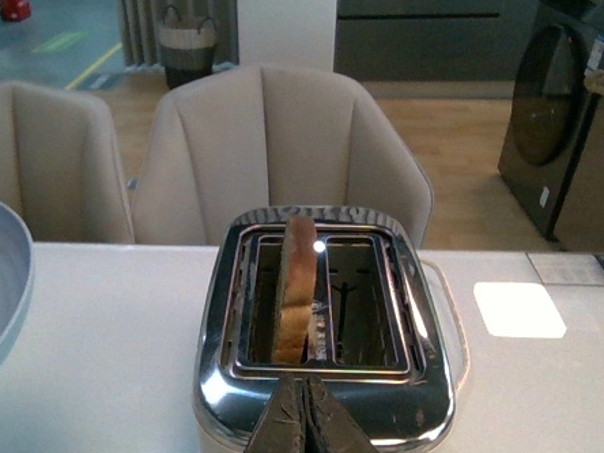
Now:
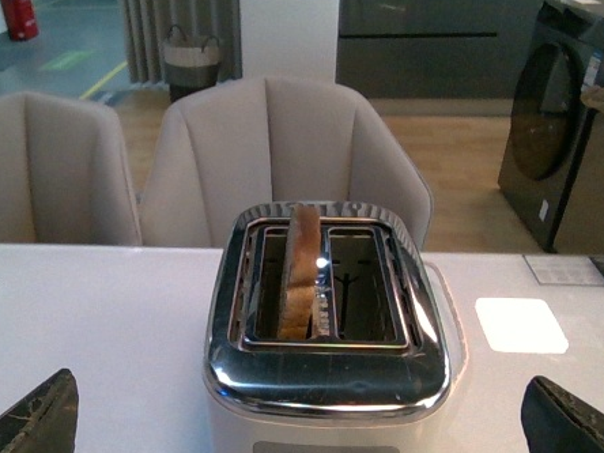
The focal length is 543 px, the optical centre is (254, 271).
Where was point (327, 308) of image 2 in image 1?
[324, 327]
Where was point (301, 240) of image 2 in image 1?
[296, 256]
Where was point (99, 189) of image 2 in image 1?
[91, 184]
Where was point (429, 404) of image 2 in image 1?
[433, 437]
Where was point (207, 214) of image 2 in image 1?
[202, 208]
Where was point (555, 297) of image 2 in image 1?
[559, 297]
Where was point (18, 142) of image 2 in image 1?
[6, 134]
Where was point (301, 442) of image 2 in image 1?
out of view
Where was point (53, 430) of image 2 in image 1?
on the gripper
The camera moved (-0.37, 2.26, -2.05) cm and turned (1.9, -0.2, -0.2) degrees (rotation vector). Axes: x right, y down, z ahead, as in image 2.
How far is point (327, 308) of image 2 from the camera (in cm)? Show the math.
In image 1: (324, 327)
Lens distortion: small
Corrected for the turn = (324, 327) rotated by (-1.9, 0.2, 0.2) degrees = (326, 346)
Disparity in y = 346 − 308 = 38 px
Pixels from centre = 346 − 271 = 75 px
Depth = (focal length × move down − pixels from centre × move ahead) ÷ disparity = (543 × 2.26 − 75 × (-2.05)) ÷ 38 = (1227.18 − (-153.75)) ÷ 38 = 1380.93 ÷ 38 = 36.3 cm
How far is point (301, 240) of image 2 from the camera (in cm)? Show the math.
In image 1: (296, 256)
Lens distortion: small
Corrected for the turn = (296, 256) rotated by (-1.9, 0.2, 0.2) degrees = (298, 274)
Disparity in y = 274 − 240 = 34 px
Pixels from centre = 274 − 271 = 3 px
Depth = (focal length × move down − pixels from centre × move ahead) ÷ disparity = (543 × 2.26 − 3 × (-2.05)) ÷ 34 = (1227.18 − (-6.15)) ÷ 34 = 1233.33 ÷ 34 = 36.3 cm
